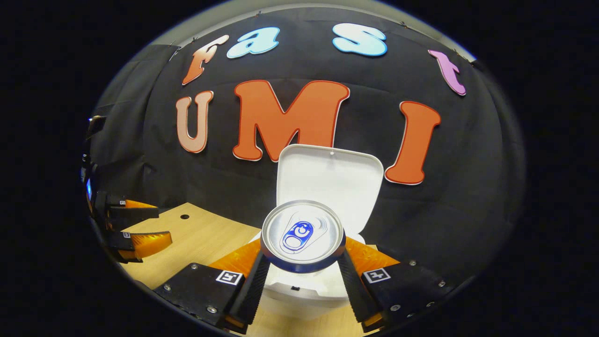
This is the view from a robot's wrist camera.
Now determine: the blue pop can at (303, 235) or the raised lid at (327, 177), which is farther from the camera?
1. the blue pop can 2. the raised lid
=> 2. the raised lid
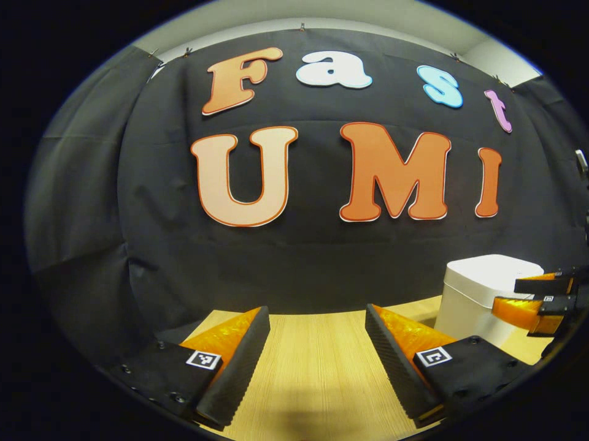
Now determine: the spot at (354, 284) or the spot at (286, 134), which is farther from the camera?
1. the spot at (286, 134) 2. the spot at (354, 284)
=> 2. the spot at (354, 284)
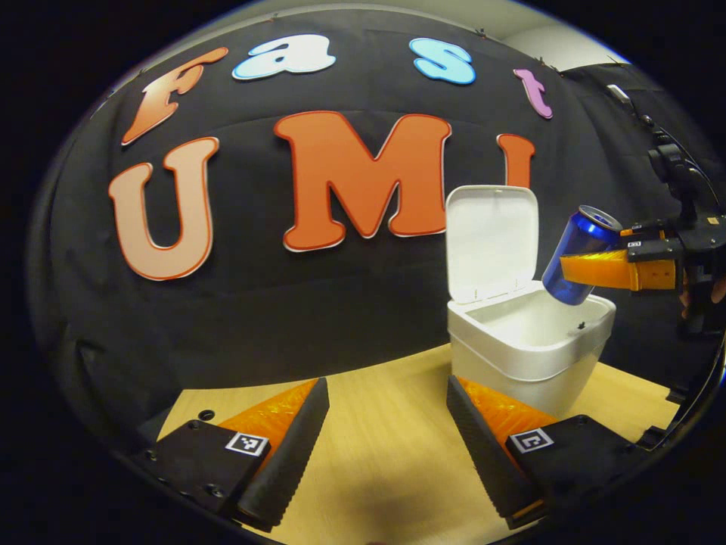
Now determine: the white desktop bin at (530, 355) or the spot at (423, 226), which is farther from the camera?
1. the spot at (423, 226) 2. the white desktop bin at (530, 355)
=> 1. the spot at (423, 226)
